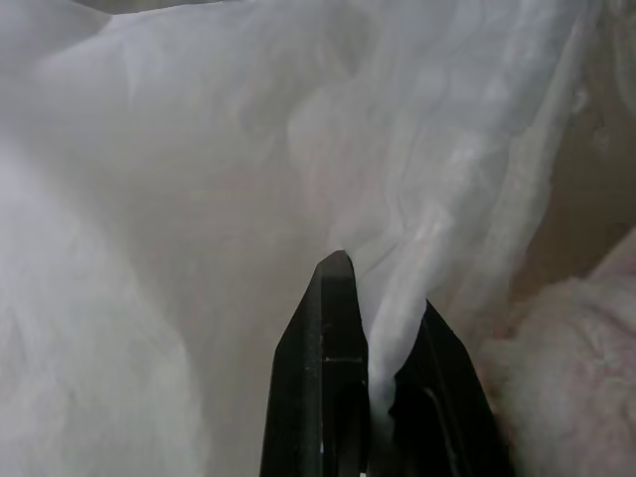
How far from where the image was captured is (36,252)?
0.111m

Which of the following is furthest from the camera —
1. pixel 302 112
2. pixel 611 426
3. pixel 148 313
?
pixel 302 112

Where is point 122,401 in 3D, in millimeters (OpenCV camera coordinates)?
(-51, 42, 101)

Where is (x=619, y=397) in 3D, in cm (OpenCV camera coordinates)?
(5.0, 2.6, 6.4)

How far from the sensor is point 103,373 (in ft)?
0.339

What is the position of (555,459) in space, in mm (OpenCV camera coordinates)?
(36, 33, 58)

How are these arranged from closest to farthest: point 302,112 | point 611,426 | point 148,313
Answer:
point 611,426, point 148,313, point 302,112

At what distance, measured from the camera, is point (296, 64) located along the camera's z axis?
14.8cm

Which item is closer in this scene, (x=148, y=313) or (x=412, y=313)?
(x=412, y=313)

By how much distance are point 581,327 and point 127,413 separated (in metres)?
0.106

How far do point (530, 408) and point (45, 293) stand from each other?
0.399 ft

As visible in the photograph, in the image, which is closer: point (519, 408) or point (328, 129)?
point (519, 408)

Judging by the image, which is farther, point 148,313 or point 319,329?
point 148,313

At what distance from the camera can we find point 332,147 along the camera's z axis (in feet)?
0.430

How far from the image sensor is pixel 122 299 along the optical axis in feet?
0.344

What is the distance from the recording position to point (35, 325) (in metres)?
0.108

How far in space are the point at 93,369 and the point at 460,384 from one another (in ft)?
0.306

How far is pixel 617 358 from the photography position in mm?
68

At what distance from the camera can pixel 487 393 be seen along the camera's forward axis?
0.212 ft

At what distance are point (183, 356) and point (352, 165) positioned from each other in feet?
0.241

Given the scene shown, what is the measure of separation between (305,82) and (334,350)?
0.113 metres

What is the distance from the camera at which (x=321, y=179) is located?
0.128 m
